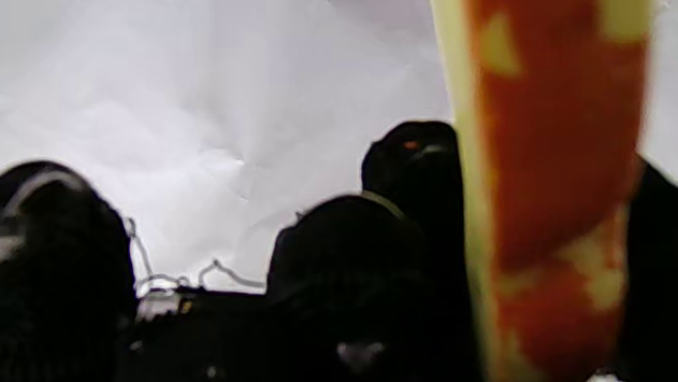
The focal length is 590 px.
The spot at (286,97) or the spot at (53,42): which one is nearer the camera?
Answer:
the spot at (53,42)
distance from the spot at (53,42) to the spot at (344,72), in mm?
Answer:
307 millimeters
Depth of the spot at (106,117) from the viewer, in mm?
Answer:
611 millimeters
